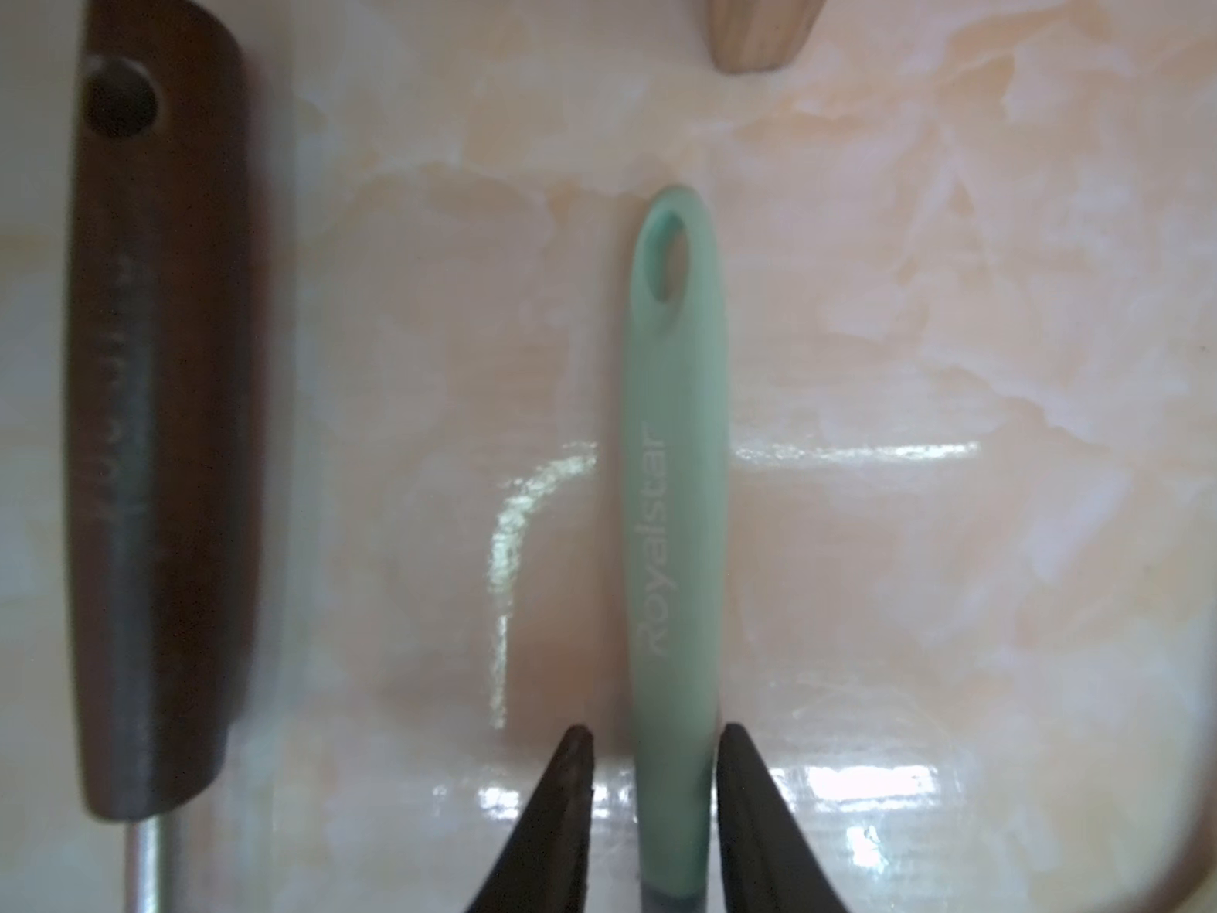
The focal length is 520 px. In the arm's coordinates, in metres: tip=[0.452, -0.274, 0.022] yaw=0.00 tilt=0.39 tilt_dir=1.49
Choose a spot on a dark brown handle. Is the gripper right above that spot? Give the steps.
Dark brown handle: pixel (160, 210)
Where the gripper would land: (658, 747)
Offset right in the image ~ -0.072 m
Offset up in the image ~ 0.086 m
Image right, in the arm's axes = (cos(yaw), sin(yaw)) = (cos(0.00), sin(0.00)) = (1.000, 0.000)
Image up, in the arm's axes = (-sin(yaw), cos(yaw)) = (0.000, 1.000)
Move = offset right * image right + offset up * image up = -0.072 * (1.000, 0.000) + 0.086 * (0.000, 1.000) = (-0.072, 0.086) m
Goal = tip + move = (0.452, -0.274) + (-0.072, 0.086) = (0.380, -0.188) m
Distance to move = sqrt((-0.072)**2 + 0.086**2) = 0.112 m
Lined up (within 0.02 m)? 0.112 >= 0.02, so no
